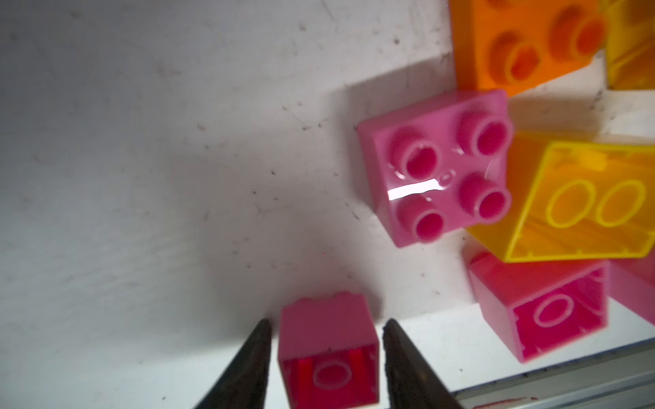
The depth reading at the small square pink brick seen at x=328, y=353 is 7.2 centimeters.
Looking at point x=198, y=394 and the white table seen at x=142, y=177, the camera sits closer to the white table seen at x=142, y=177.
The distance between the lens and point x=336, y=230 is 8.3 centimeters.
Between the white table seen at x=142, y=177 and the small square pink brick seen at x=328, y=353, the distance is 7.6 centimeters.
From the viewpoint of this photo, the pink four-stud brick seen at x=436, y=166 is 5.3 centimeters away.
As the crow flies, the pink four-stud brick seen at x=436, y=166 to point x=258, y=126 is 4.9 centimeters.
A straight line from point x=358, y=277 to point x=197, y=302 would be 6.3 centimeters long.
